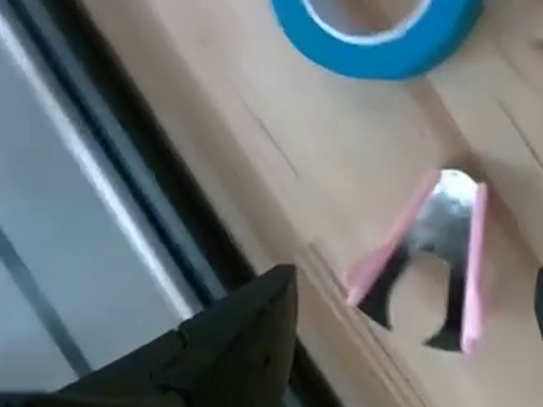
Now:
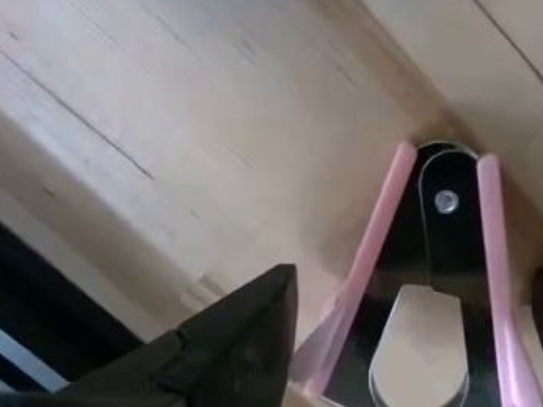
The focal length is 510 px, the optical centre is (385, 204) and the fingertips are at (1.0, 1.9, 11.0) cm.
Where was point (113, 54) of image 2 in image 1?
[297, 104]
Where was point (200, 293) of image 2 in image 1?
[306, 254]
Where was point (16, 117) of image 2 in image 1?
[233, 129]
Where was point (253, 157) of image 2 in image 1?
[357, 171]
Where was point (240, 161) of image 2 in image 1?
[349, 172]
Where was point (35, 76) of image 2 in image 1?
[251, 109]
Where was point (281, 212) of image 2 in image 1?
[365, 207]
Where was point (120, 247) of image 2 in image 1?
[266, 215]
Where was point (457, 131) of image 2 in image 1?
[470, 166]
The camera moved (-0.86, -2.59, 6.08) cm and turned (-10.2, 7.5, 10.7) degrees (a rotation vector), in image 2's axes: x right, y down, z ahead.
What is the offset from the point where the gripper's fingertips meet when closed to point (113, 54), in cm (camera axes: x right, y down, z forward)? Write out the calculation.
In image 1: (297, 104)
Lens distortion: small
Without the rotation = (297, 104) rotated by (10.2, -7.5, -10.7) degrees = (192, 27)
Disparity in x = 192 - 113 = 79 px
Pixels from centre = 192 - 385 = -193 px
Depth = (focal length × move right - pixels from centre × move ahead) / disparity = (510 × (-0.86) - (-193) × 6.08) / 79 = (-438.6 - (-1173.44)) / 79 = 734.84 / 79 = 9.3 cm
Right of the camera = (x - centre x) × depth / focal length = (113 - 385) × 9.3 / 510 = -5.0 cm
Down from the camera = (y - centre y) × depth / focal length = (54 - 204) × 9.3 / 510 = -2.7 cm
Offset = (right, down, depth) - fingertips = (-5.0, -2.7, 9.3) - (1.0, 1.9, 11.0) = (-6.0, -4.6, -1.7) cm
Between the fingers? no
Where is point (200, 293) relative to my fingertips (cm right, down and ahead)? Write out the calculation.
In image 1: (306, 254)
Lens distortion: small
Without the rotation = (306, 254) rotated by (10.2, -7.5, -10.7) degrees = (239, 184)
Disparity in y = 184 - 293 = -109 px
Pixels from centre = 184 - 204 = -20 px
Depth = (focal length × move down - pixels from centre × move ahead) / disparity = (510 × (-2.59) - (-20) × 6.08) / (-109) = (-1320.9 - (-121.6)) / (-109) = -1199.3 / (-109) = 11.0 cm
Right of the camera = (x - centre x) × depth / focal length = (200 - 385) × 11.0 / 510 = -4.0 cm
Down from the camera = (y - centre y) × depth / focal length = (293 - 204) × 11.0 / 510 = 1.9 cm
Offset = (right, down, depth) - fingertips = (-4.0, 1.9, 11.0) - (1.0, 1.9, 11.0) = (-5.0, 0.0, 0.0) cm
Between the fingers? no
